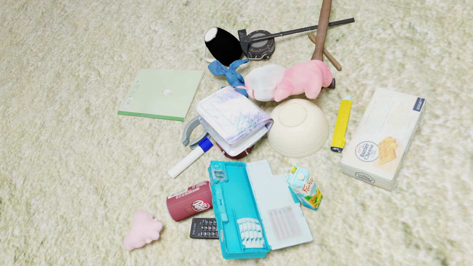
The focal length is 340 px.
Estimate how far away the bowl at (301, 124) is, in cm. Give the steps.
Opposite edges: (267, 132), (329, 132)
Actual size ≈ 14.5 cm
Apparent size = 329 - 267 = 62 px
Distance = focal length × actual size / apparent size = 340 × 14.5 / 62 = 79.5 cm
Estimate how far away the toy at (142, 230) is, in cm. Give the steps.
Opposite edges: (144, 211), (128, 250)
Actual size ≈ 9.9 cm
Apparent size = √((144 - 128)² + (250 - 211)²) = 42 px
Distance = focal length × actual size / apparent size = 340 × 9.9 / 42 = 80.1 cm
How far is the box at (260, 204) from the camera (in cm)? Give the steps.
Opposite edges: (213, 209), (301, 210)
Actual size ≈ 19.0 cm
Apparent size = √((301 - 213)² + (210 - 209)²) = 88 px
Distance = focal length × actual size / apparent size = 340 × 19.0 / 88 = 73.4 cm
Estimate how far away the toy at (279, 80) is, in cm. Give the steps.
Opposite edges: (237, 86), (332, 79)
Actual size ≈ 22.9 cm
Apparent size = √((332 - 237)² + (86 - 79)²) = 95 px
Distance = focal length × actual size / apparent size = 340 × 22.9 / 95 = 82.0 cm
